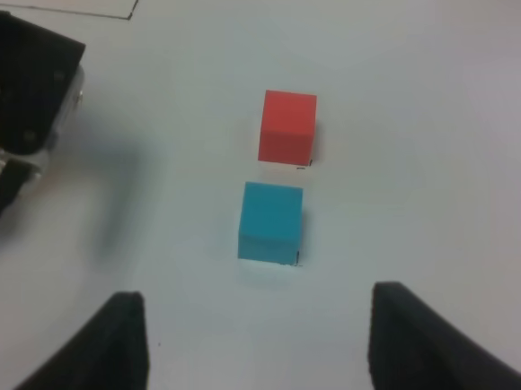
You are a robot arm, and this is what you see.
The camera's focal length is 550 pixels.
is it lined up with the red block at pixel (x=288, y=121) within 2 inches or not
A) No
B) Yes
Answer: A
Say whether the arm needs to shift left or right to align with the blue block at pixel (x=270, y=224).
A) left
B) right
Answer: B
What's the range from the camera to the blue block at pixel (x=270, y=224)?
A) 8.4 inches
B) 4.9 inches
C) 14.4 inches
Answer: C
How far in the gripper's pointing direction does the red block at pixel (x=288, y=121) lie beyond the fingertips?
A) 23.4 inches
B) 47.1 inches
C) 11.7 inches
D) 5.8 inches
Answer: C
